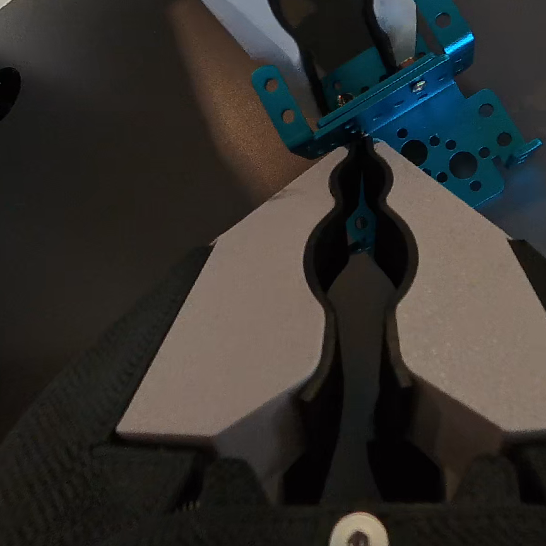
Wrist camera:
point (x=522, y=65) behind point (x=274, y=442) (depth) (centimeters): 6.4
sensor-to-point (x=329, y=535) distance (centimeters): 5.6
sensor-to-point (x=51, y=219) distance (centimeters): 23.2
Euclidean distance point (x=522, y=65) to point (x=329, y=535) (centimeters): 14.2
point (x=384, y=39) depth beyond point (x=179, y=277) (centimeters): 3.9
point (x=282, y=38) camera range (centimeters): 13.6
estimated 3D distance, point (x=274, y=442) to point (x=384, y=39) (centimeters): 11.2
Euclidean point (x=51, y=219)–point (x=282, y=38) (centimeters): 13.8
